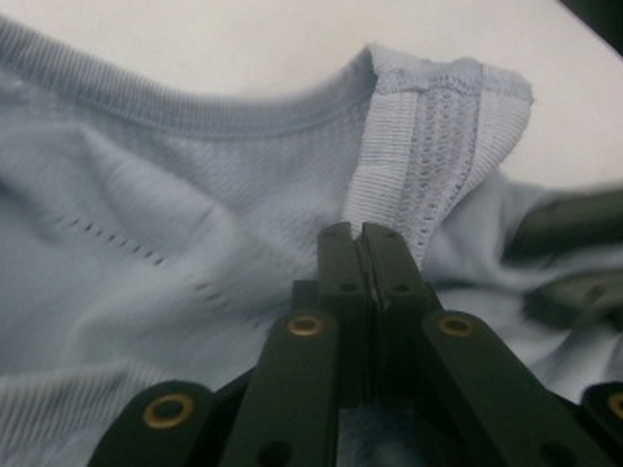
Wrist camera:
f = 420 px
Input: If you measured from the camera, would the spot at (296, 362) or the ribbed strap at (423, 137) be closer?
Output: the spot at (296, 362)
Input: Depth-wise, the spot at (600, 98) or the spot at (213, 216): which comes first?
Output: the spot at (213, 216)
Input: How far does the spot at (396, 125) sit from the spot at (600, 98)?
Output: about 27.8 cm
Input: How much distance separates the camera from the spot at (396, 125)?
Output: about 13.0 cm
Input: Which one is farther, camera-wise: the spot at (129, 302) or the spot at (170, 121)?
Output: the spot at (170, 121)
Input: What's the spatial distance between the spot at (170, 121) and the ribbed strap at (423, 137)?
Output: about 8.8 cm
